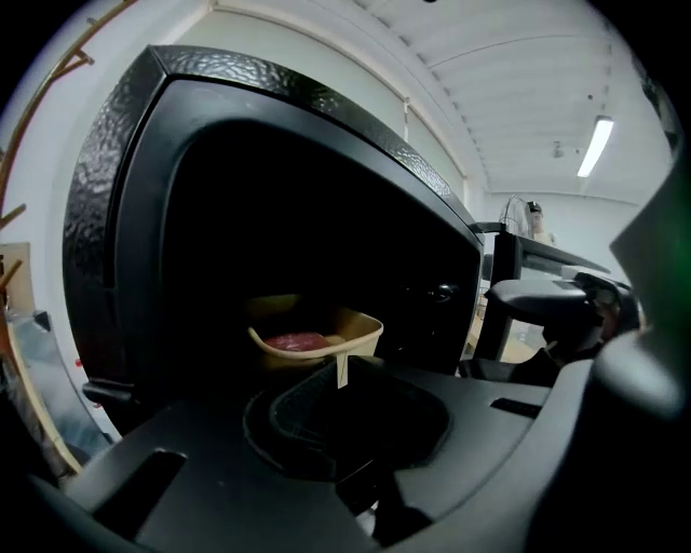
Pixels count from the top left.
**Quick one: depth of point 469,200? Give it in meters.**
About 2.021 m.

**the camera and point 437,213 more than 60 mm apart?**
Yep

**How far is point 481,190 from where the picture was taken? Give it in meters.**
Looks like 2.071 m.

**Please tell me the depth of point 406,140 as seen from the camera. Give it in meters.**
Roughly 1.079 m.

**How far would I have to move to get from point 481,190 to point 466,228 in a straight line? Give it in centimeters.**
My estimate is 327.6 cm.

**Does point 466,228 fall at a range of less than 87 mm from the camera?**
Nope

